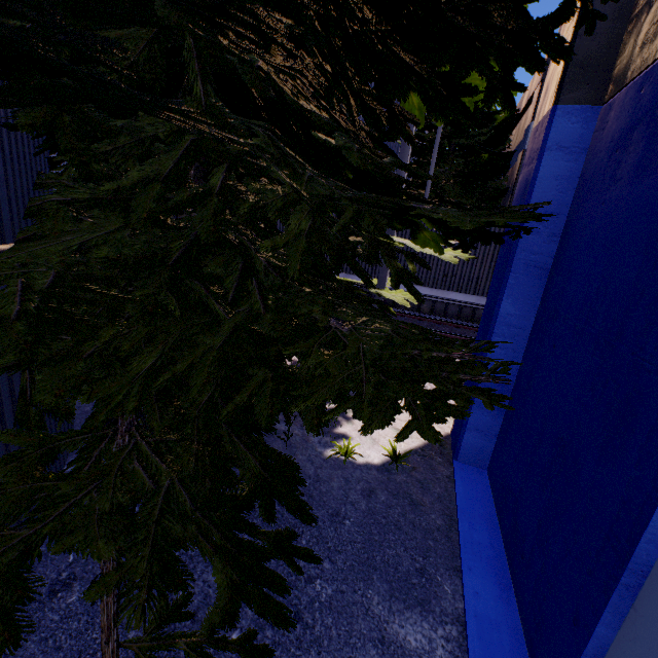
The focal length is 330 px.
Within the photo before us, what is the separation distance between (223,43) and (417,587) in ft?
16.2

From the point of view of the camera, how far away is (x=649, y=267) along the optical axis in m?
2.34

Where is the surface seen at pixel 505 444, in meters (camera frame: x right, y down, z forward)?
(2.45, 1.61, 4.57)

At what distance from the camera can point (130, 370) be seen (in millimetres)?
2191

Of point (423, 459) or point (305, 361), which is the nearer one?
point (305, 361)

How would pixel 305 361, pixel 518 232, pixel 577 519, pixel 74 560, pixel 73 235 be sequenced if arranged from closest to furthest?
pixel 305 361
pixel 577 519
pixel 73 235
pixel 74 560
pixel 518 232

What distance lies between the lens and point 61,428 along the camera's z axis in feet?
13.4

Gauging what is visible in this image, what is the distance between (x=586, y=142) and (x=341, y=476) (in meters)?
5.24

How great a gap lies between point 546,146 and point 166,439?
5072 mm

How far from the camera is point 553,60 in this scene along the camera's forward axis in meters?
2.10

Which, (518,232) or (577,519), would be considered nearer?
(577,519)

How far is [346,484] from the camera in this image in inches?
179

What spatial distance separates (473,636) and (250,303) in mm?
3528

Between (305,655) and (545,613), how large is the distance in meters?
1.99

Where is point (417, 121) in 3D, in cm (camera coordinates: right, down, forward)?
(98, -229, 363)

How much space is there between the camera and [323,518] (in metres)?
3.96

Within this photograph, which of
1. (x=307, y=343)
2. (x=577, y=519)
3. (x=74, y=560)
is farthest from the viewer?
(x=74, y=560)

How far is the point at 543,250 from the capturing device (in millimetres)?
4270

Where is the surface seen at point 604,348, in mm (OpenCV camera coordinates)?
(2250, 156, 2691)

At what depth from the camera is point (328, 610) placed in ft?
9.87

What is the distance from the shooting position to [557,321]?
146 inches

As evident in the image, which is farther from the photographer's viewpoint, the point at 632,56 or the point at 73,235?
the point at 632,56

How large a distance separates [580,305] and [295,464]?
122 inches
